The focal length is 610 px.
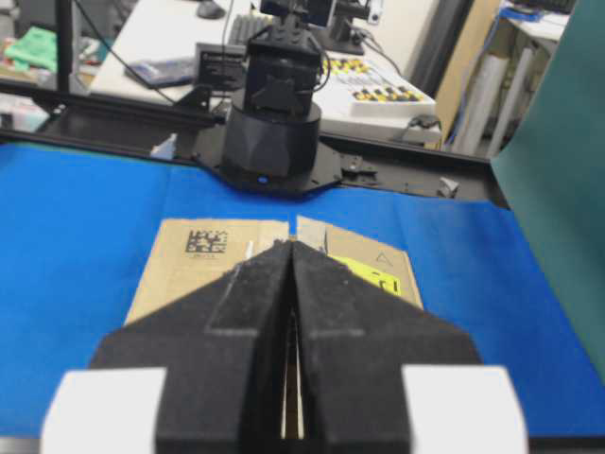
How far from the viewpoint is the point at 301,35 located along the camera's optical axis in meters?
0.72

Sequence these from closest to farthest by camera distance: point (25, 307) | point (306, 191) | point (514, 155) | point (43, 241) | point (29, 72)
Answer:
point (25, 307)
point (43, 241)
point (306, 191)
point (514, 155)
point (29, 72)

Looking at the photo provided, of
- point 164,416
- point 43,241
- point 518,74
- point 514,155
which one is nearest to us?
point 164,416

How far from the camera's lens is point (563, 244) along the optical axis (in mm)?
723

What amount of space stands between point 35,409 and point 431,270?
429mm

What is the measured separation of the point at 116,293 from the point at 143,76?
26.50 inches

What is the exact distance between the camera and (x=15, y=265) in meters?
0.59

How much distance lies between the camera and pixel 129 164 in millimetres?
819

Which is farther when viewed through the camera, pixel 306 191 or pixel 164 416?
pixel 306 191

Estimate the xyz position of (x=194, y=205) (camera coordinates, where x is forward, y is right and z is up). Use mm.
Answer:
(754, -129, 36)

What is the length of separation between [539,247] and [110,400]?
776 mm

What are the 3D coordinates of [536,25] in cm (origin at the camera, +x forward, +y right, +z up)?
(267.6, 103.5, 91.5)

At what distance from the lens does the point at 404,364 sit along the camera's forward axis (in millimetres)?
69

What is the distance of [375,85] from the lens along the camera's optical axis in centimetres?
132.2

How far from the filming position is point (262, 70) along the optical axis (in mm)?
730

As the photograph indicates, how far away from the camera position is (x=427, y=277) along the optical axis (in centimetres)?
67.9

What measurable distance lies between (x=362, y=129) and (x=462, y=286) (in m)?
0.58

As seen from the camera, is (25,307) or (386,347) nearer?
(386,347)

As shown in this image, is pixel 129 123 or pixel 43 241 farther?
pixel 129 123

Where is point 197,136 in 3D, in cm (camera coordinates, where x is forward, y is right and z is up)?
(92.8, -15.4, 14.8)

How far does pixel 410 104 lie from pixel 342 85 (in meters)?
0.15

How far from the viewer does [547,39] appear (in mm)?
2464

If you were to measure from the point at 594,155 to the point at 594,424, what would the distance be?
1.045ft
